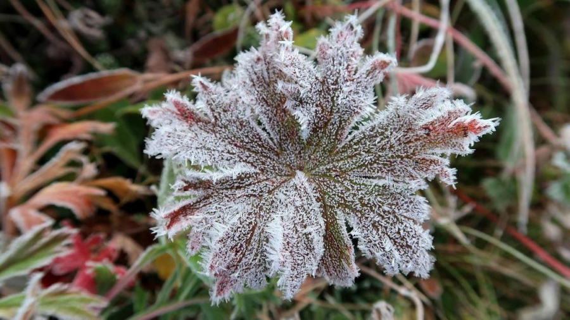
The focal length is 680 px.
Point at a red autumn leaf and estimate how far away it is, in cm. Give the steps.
Position in the image: (90, 87)
Opposite edges: (37, 97), (139, 77)
Span in the image = √((139 - 37)² + (97 - 77)²) = 104 px
Physical span ≈ 2.3 cm
Distance from the camera = focal length · physical span / span in the image = 680 · 2.3 / 104 = 15.0 cm
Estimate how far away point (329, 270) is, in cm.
10.9
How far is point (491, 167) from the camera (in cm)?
18.2
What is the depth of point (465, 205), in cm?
17.2
